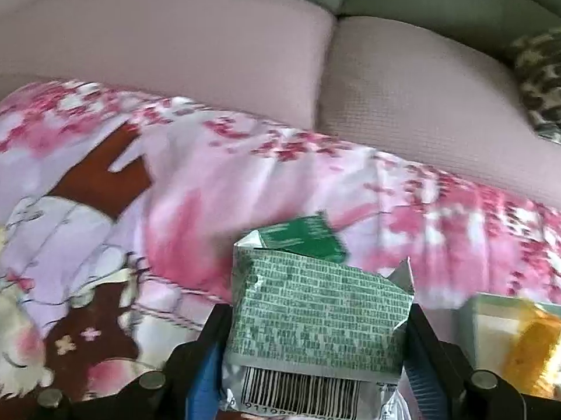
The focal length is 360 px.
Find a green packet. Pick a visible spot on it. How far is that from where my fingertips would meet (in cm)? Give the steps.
Where the fingertips would meet: at (313, 314), depth ≈ 13.1 cm
Green packet: at (316, 336), depth ≈ 9.6 cm
Forward = object depth − fingertip depth = 9.6 − 13.1 = -3.5 cm
Right of the fingertips ≈ 0.1 cm
Down from the fingertips ≈ -0.3 cm
Distance = √(forward² + right² + down²) = √((-3.5)² + 0.1² + (-0.3)²) = 3.5 cm
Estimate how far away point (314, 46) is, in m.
0.617
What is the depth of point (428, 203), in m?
0.359
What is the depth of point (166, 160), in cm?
30.2
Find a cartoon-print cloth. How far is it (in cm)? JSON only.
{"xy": [64, 247], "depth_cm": 22.2}
